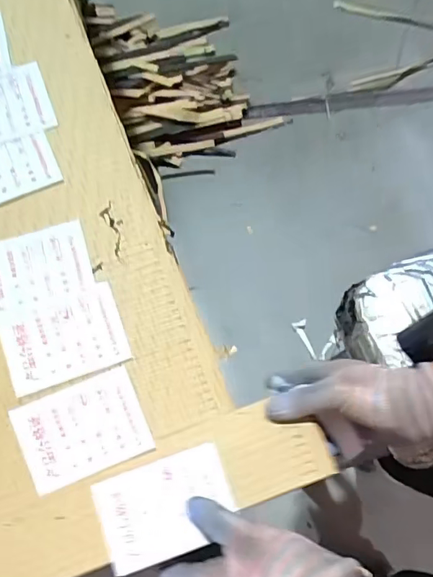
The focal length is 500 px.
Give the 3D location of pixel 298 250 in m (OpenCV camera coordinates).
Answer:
(0.245, -0.098, 1.559)

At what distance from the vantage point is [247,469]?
1.286 ft

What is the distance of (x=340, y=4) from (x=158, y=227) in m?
1.335

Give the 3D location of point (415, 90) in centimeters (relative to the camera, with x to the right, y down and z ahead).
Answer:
(55.5, -52.8, 153.7)

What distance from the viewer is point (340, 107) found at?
150.8 cm

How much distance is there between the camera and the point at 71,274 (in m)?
0.455

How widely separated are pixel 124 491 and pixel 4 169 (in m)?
0.315

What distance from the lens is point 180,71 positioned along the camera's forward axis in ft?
4.573

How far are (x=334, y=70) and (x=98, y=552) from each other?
1.460m

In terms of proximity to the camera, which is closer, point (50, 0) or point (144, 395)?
point (144, 395)

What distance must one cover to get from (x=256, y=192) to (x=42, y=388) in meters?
1.151

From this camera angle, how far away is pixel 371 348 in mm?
510

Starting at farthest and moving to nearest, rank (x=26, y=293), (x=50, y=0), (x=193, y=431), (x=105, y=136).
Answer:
(x=50, y=0)
(x=105, y=136)
(x=26, y=293)
(x=193, y=431)

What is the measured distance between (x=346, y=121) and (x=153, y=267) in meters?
1.198

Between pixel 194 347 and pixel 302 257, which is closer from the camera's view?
pixel 194 347

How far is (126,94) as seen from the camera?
1340 mm

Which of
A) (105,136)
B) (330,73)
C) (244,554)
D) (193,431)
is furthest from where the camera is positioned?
(330,73)

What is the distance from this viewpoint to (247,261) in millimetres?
1557

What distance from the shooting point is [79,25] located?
1.834 ft

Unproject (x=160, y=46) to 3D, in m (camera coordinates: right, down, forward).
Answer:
(-0.146, -0.606, 1.453)

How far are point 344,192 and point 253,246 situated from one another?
29.7 centimetres

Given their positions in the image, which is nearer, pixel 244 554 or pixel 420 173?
pixel 244 554

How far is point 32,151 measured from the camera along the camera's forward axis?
496 millimetres
